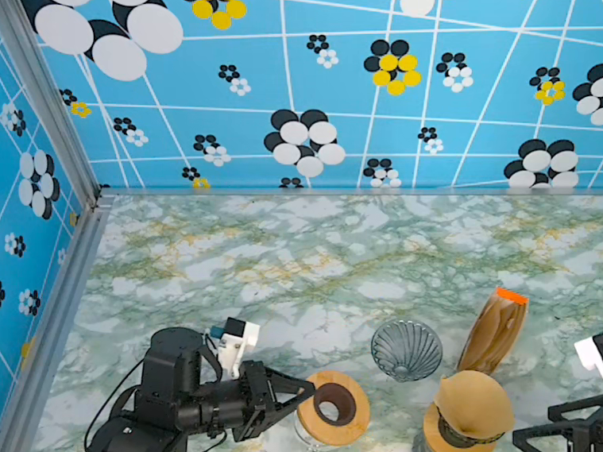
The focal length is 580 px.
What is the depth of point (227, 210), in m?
1.196
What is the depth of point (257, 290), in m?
1.075
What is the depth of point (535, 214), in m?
1.196
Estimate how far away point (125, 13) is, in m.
0.968
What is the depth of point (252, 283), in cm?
108.3
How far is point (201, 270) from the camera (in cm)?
110.6
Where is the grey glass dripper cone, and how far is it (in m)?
(403, 349), 0.952 m
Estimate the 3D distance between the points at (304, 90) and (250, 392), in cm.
61.5
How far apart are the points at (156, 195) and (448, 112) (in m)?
0.617
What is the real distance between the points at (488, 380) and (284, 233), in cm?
53.5
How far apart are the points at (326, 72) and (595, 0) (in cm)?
45.8
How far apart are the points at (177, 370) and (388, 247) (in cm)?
60.0
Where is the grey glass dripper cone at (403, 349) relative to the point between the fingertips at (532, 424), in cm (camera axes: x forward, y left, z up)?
31.0, 10.4, 2.6
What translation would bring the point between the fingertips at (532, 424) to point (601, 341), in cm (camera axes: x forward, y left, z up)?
-6.1, -4.7, 10.1
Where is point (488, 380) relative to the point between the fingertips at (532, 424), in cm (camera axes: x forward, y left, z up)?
13.4, 1.3, 1.7
